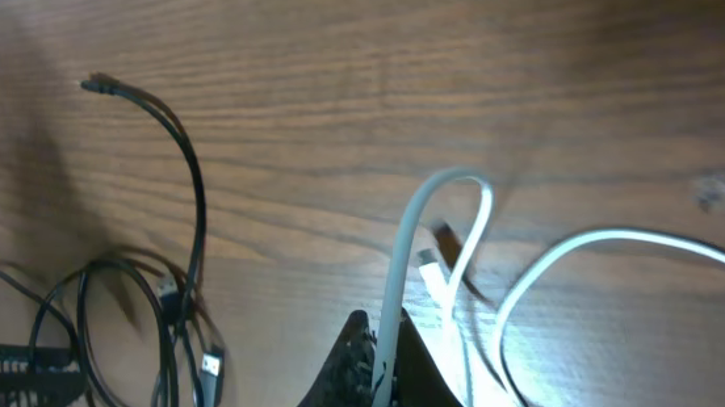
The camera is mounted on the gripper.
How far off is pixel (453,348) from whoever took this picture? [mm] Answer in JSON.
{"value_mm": 212}
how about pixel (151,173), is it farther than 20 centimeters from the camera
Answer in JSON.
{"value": true}
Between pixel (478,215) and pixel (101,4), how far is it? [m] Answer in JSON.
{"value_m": 0.283}
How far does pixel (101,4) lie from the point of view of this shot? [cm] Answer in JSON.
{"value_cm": 28.5}
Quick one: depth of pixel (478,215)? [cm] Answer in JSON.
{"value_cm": 19.8}
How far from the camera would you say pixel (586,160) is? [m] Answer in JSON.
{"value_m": 0.176}
